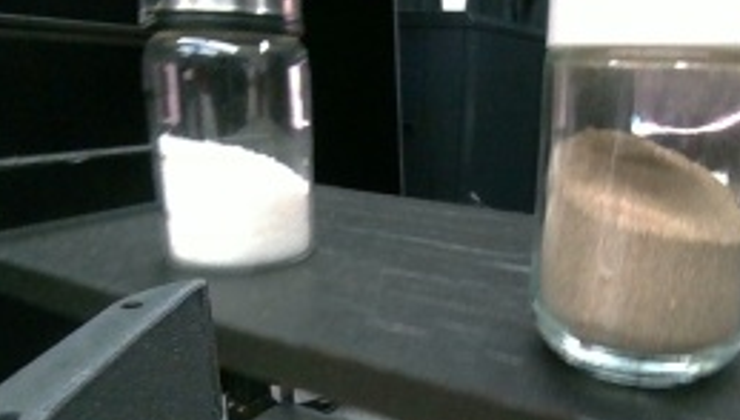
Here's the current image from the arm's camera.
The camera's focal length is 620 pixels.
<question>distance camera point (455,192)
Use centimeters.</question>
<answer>178.7</answer>
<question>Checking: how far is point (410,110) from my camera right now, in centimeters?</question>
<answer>185.0</answer>
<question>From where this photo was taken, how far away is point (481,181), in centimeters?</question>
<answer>185.7</answer>
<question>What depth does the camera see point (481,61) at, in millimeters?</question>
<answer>1783</answer>
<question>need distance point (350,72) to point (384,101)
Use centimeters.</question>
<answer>10.7</answer>
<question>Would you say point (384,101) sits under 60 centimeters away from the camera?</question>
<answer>No.</answer>
